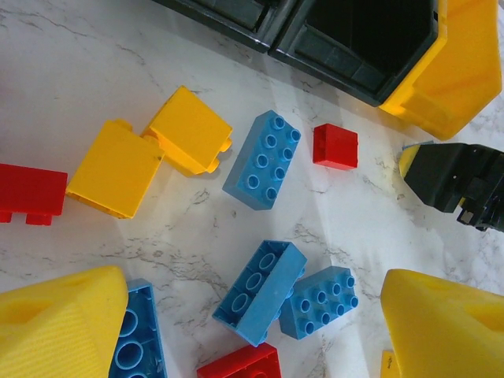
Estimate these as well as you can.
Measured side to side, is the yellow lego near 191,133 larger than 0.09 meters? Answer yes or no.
no

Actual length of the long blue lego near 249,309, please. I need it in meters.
0.063 meters, roughly.

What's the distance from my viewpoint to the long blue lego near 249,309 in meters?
0.178 meters.

